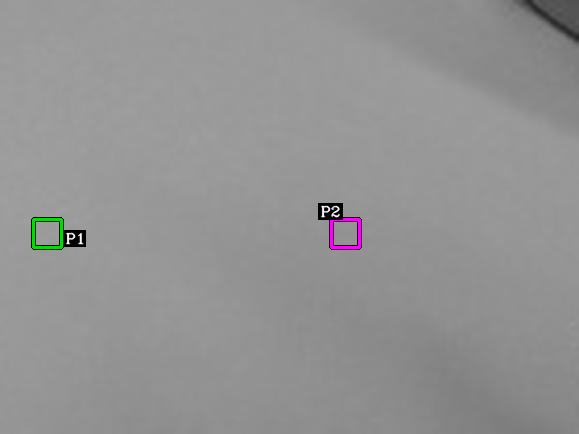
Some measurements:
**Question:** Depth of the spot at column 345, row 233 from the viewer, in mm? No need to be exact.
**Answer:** 199 mm

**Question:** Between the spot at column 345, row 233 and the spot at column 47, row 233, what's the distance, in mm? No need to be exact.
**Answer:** 68 mm

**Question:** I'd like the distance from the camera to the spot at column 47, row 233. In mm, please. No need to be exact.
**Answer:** 206 mm

